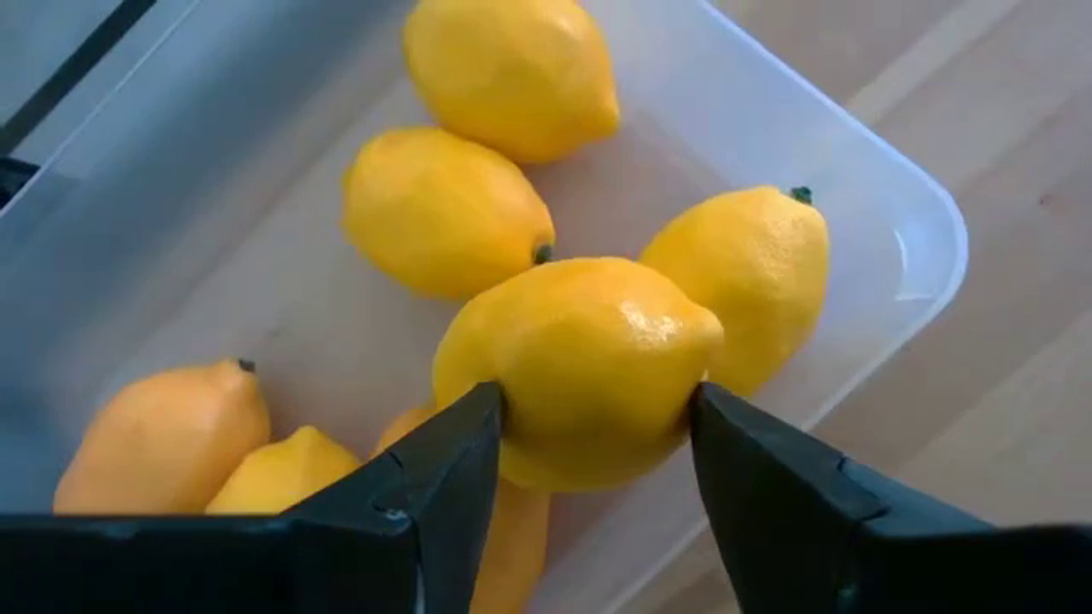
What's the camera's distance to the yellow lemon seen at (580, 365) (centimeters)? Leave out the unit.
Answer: 10.3
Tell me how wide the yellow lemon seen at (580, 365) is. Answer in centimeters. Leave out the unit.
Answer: 5.1
